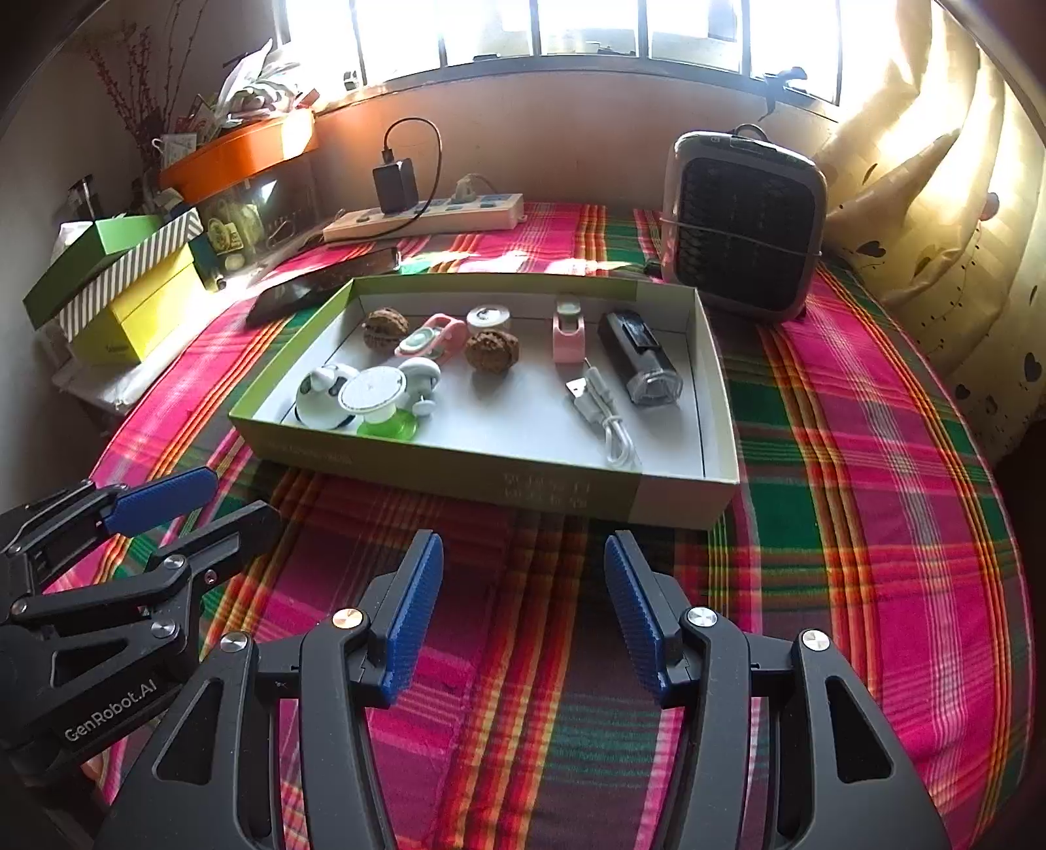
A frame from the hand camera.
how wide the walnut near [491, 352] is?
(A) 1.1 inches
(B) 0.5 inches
(A) 1.1 inches

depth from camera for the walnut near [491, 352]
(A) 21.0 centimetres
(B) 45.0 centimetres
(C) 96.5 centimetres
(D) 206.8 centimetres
(A) 21.0 centimetres

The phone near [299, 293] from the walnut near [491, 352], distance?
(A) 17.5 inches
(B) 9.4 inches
(B) 9.4 inches

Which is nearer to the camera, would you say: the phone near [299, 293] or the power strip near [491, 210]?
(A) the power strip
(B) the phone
(B) the phone

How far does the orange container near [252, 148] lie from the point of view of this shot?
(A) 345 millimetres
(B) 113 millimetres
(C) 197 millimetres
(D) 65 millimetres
(A) 345 millimetres

